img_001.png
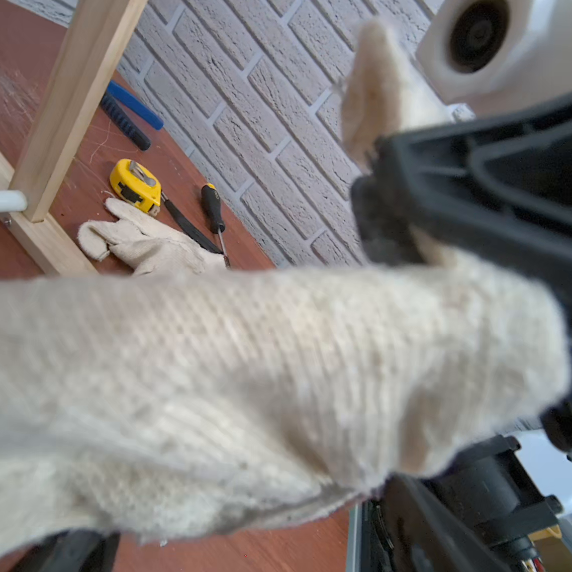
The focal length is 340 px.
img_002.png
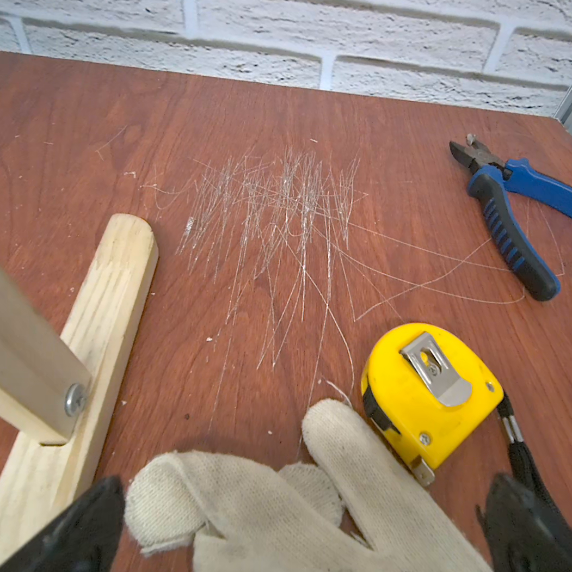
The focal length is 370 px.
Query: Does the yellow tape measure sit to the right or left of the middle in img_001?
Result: left
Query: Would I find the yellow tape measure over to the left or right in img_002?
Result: right
